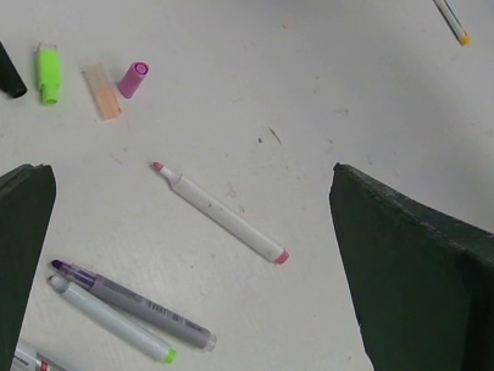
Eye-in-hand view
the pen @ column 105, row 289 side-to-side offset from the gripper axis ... Left: 4.6cm.
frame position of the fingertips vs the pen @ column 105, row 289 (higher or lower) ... Higher.
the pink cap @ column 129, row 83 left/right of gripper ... Left.
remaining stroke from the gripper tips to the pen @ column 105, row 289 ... 1.4cm.
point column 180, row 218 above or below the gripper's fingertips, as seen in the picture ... Below.
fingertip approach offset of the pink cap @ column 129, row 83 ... 14.2cm.
